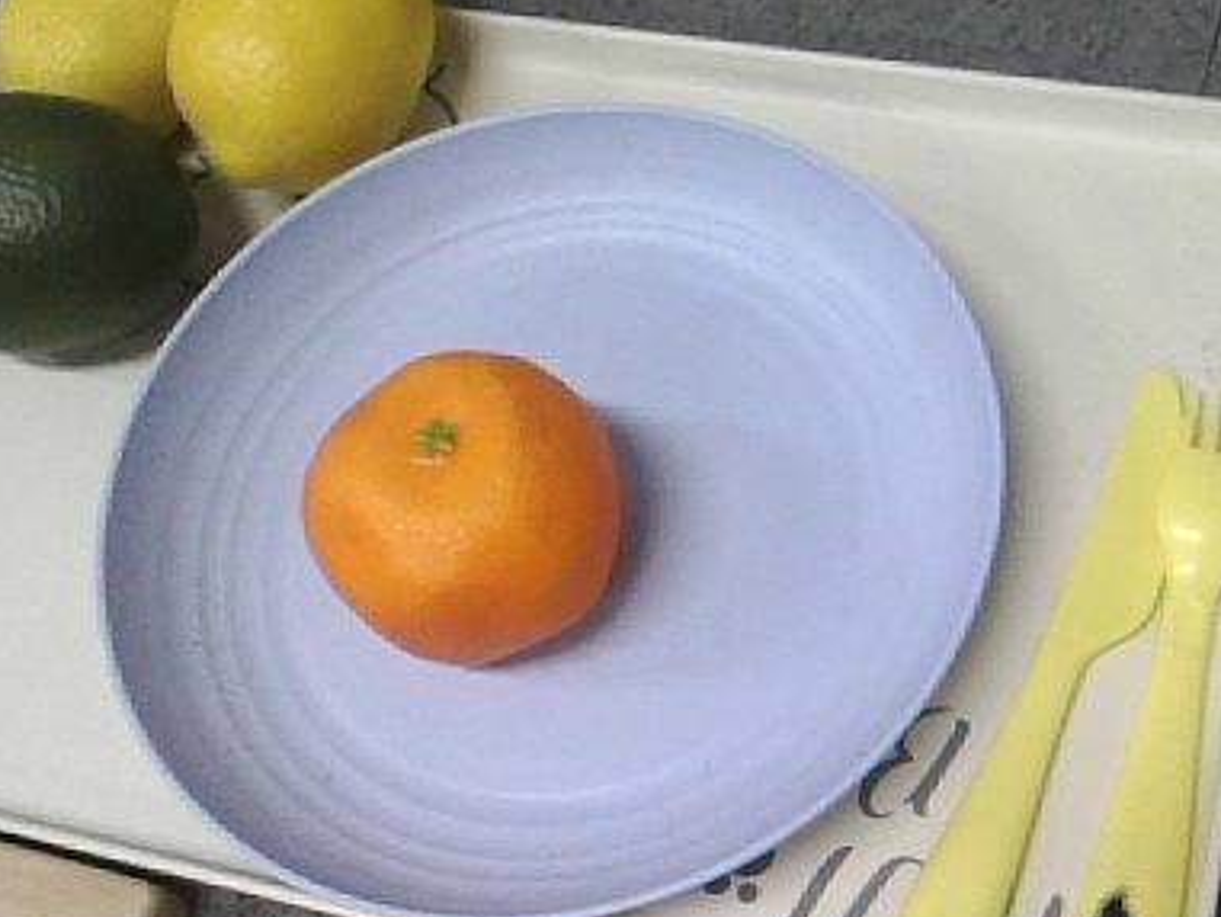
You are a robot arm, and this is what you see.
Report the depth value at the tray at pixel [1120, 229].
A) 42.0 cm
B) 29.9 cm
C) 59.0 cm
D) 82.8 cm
A

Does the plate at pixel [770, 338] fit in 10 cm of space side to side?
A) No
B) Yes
A

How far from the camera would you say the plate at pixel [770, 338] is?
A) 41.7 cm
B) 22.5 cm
A

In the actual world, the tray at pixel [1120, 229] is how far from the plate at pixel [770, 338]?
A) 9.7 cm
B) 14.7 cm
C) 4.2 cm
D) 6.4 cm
A

